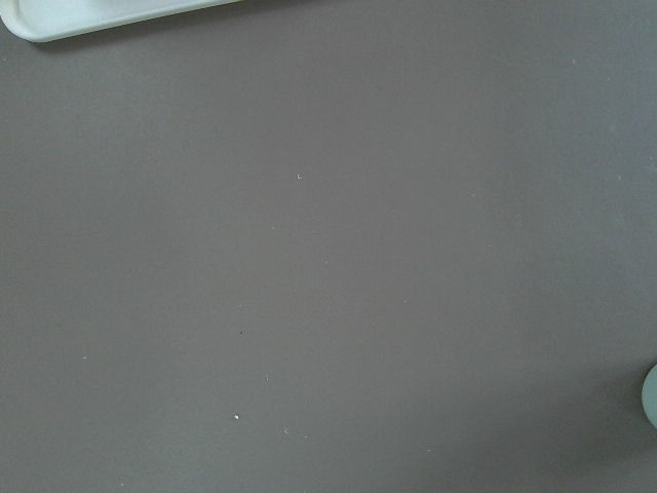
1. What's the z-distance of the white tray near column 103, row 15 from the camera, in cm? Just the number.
37.0
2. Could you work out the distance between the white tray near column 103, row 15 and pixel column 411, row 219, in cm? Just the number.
28.5
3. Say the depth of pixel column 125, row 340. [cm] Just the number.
36.0
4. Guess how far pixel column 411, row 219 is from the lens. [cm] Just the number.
34.0
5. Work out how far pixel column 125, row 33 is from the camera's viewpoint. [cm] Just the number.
37.2
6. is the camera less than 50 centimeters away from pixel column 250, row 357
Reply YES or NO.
YES
